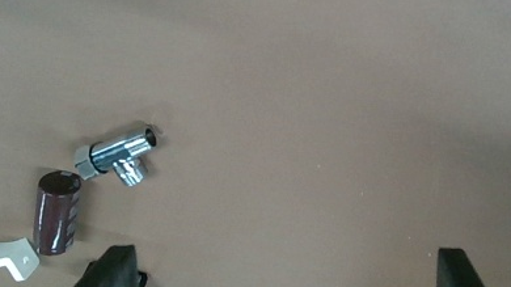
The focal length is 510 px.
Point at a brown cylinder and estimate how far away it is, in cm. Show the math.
Position in the image: (56, 211)
Endpoints: (51, 256), (61, 170)
Span in the image = √((61 - 51)² + (256 - 170)²) = 87 px
True span ≈ 6.8 cm
Distance from the camera = focal length · true span / span in the image = 510 · 6.8 / 87 = 39.9 cm
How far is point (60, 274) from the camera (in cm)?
43.5
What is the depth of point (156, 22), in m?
0.346
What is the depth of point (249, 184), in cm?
39.7
